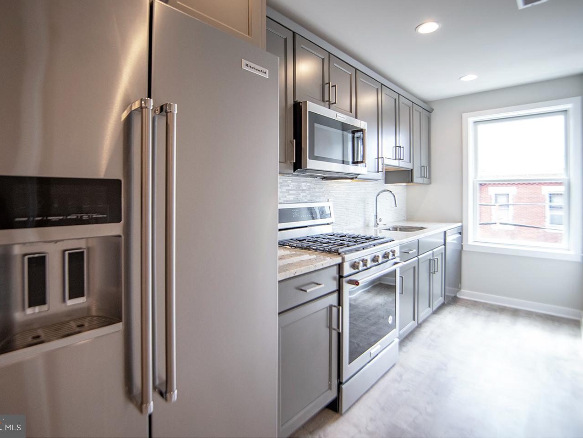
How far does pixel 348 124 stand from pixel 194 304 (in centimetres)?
188

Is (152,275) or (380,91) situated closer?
(152,275)

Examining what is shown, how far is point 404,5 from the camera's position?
1.97 metres

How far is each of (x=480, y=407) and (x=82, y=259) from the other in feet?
7.60

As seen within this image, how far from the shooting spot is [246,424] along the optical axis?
1.13m

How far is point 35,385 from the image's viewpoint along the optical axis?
67 centimetres

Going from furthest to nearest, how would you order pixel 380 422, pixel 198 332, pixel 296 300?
1. pixel 380 422
2. pixel 296 300
3. pixel 198 332

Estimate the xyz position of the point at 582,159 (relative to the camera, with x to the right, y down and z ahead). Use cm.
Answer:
(295, -60, 323)

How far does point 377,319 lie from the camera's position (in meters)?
2.10

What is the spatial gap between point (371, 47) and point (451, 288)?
2.82m

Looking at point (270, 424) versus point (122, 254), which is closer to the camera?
point (122, 254)

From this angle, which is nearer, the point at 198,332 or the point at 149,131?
the point at 149,131

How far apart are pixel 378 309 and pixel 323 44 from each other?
1.88 meters

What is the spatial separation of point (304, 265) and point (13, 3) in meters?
1.31

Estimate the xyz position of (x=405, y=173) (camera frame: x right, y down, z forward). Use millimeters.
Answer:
(1351, -548, 3730)

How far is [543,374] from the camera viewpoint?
7.59ft

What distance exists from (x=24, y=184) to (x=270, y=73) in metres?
0.90

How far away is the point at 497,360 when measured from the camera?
249 cm

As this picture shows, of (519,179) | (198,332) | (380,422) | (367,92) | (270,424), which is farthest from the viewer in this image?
(519,179)

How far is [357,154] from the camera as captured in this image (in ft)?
7.98

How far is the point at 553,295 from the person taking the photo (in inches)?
137

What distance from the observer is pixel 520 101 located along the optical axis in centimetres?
360

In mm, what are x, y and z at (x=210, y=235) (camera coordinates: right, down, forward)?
(-261, 53, 989)
